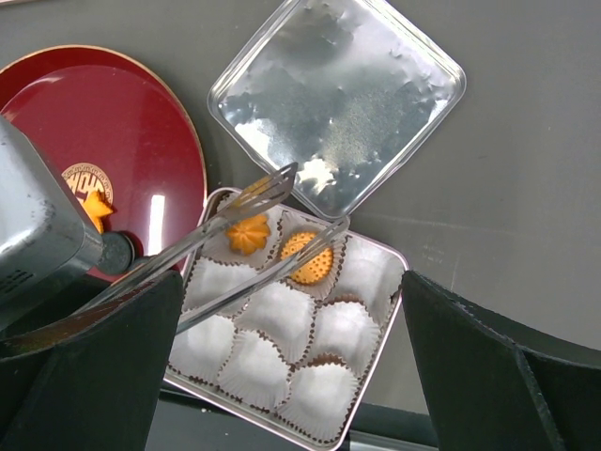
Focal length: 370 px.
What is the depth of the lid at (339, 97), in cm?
36.2
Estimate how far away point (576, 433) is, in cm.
6.1
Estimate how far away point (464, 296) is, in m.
0.34
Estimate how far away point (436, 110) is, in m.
0.34
